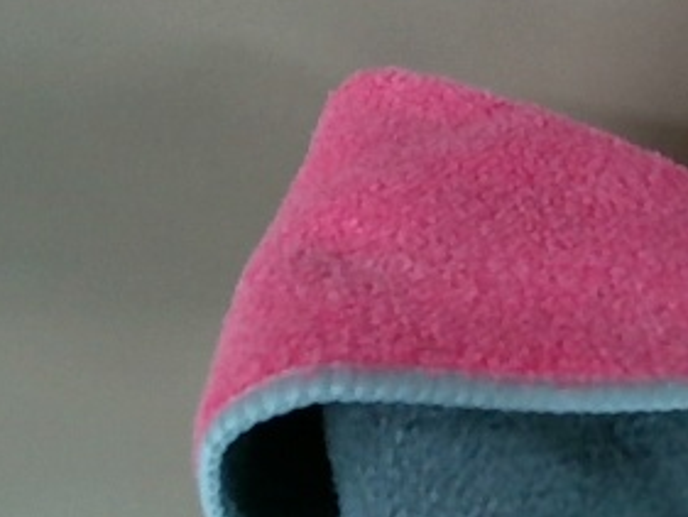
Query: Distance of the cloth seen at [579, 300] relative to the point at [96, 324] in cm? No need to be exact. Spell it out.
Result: thirty centimetres
